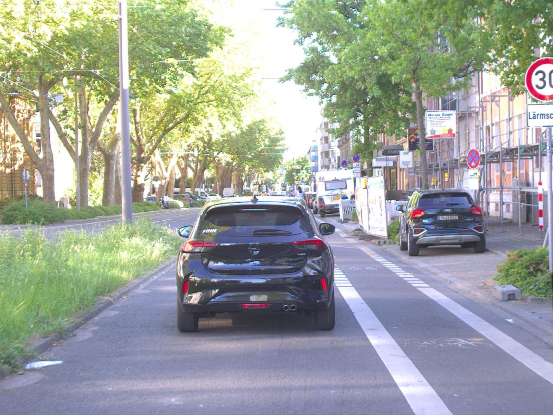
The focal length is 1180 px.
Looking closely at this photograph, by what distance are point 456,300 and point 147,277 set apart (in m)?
5.54

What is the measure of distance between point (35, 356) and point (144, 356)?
1.06 meters

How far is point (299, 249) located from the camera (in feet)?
39.0

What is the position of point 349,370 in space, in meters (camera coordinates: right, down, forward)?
(0.61, 1.36, 9.95)

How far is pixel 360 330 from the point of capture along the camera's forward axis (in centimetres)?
1307

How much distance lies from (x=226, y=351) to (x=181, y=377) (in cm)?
160

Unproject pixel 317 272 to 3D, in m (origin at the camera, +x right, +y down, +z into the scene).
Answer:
(0.41, 0.64, 11.84)

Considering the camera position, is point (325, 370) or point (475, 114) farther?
point (475, 114)

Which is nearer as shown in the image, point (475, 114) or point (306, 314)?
point (306, 314)

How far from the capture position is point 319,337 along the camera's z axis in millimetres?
12302

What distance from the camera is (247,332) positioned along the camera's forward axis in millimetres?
12775

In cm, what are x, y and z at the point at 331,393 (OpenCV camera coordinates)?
(41, 138, 888)

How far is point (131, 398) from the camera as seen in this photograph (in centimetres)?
877

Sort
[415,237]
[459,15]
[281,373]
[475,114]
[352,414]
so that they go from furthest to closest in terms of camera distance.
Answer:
1. [475,114]
2. [415,237]
3. [459,15]
4. [281,373]
5. [352,414]

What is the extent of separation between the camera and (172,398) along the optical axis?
868 centimetres

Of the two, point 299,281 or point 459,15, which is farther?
point 459,15

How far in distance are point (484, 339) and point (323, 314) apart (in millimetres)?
1691

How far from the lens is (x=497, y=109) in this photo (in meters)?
46.3

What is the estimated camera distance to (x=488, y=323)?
13586 millimetres

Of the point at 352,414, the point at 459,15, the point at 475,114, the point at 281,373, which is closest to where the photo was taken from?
the point at 352,414

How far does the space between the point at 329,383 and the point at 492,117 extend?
41.2m

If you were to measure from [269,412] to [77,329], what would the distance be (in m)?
4.63

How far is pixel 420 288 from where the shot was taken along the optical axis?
18.5m
